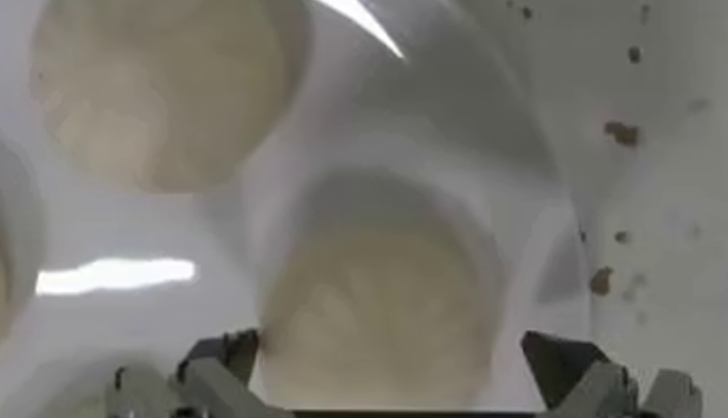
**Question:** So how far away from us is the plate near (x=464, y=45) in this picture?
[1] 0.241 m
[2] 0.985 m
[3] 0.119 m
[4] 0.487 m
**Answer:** [1] 0.241 m

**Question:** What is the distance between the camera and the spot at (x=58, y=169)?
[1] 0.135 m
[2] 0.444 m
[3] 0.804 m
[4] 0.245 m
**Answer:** [4] 0.245 m

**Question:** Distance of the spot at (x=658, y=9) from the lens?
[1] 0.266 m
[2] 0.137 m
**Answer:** [1] 0.266 m

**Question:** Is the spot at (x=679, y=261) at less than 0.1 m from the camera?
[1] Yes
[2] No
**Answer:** [2] No

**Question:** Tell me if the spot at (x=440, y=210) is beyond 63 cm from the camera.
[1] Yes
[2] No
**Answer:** [2] No

